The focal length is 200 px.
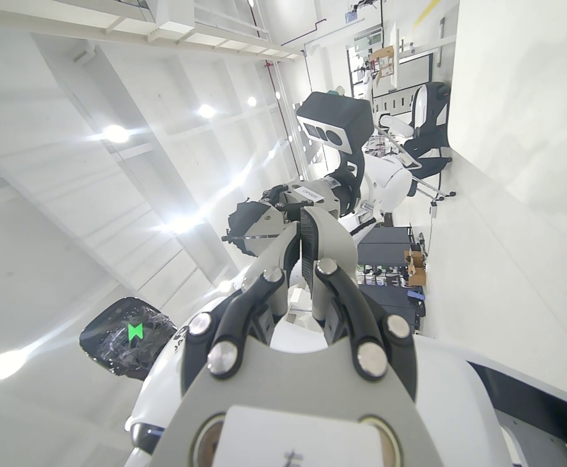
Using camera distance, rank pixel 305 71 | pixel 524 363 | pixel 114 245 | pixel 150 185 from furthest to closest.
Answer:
pixel 305 71 → pixel 150 185 → pixel 114 245 → pixel 524 363

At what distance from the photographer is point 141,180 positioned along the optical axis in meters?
4.132

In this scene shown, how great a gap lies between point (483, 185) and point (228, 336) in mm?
2354

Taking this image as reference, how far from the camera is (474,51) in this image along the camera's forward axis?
0.353 meters

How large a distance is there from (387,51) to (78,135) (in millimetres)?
4870

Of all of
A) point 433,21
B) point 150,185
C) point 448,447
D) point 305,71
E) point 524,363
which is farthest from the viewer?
point 305,71

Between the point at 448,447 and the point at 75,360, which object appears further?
the point at 75,360

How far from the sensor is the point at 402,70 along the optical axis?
2912mm

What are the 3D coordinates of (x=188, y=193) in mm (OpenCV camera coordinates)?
(-2653, -602, 4669)

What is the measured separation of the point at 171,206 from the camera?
4.597 metres

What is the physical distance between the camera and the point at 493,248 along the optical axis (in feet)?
5.482

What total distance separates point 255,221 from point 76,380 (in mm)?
4947

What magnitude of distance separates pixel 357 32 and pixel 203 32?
4081 millimetres

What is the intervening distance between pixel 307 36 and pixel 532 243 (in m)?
7.547

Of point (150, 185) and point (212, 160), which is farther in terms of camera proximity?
point (212, 160)

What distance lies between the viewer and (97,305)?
3606 millimetres

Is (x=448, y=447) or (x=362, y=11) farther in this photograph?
(x=362, y=11)

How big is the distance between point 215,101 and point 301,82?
3191 mm

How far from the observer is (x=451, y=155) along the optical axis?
7.913ft

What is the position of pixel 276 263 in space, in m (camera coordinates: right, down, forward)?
(-0.011, 0.021, 0.091)

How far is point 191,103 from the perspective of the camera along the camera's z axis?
186.48 inches

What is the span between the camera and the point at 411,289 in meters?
4.477

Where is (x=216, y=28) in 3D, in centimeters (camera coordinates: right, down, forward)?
(-191.7, -431.6, 449.7)
